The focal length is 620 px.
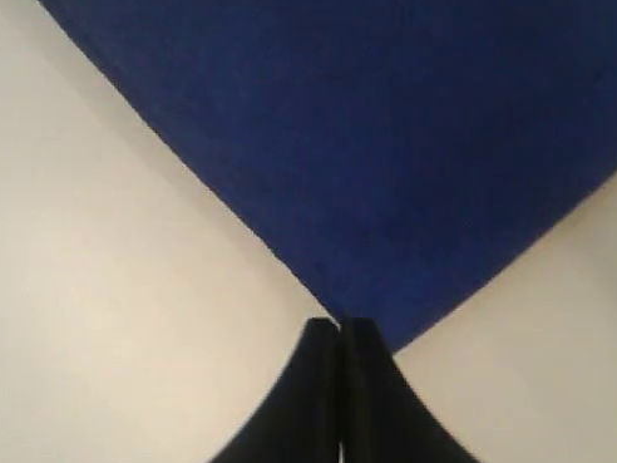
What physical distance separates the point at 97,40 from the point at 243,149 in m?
0.067

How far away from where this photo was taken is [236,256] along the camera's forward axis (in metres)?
0.241

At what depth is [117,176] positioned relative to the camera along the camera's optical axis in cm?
23.7

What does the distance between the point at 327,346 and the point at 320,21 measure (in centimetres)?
16.0

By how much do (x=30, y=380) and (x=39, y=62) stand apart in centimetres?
12.0

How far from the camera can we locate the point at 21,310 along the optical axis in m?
0.241

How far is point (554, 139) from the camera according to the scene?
23.3cm

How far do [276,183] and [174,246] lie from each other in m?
0.046

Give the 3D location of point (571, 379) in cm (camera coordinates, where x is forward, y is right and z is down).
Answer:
(24.7, 10.4, 5.9)

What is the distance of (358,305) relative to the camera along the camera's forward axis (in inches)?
9.40

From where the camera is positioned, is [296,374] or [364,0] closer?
[296,374]

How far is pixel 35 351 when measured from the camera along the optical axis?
0.242 metres

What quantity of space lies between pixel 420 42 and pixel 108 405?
0.600 feet

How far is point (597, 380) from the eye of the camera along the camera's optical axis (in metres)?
0.247

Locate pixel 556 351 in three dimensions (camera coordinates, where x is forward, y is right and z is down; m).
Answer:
(0.246, 0.098, 0.048)

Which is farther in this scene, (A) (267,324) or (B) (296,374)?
(A) (267,324)

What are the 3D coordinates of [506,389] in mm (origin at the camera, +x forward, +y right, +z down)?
(247, 79, 63)

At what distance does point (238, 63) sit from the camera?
0.230 meters

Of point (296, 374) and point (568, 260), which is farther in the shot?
point (568, 260)

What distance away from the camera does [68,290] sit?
0.790 ft

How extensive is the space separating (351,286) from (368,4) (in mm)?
107
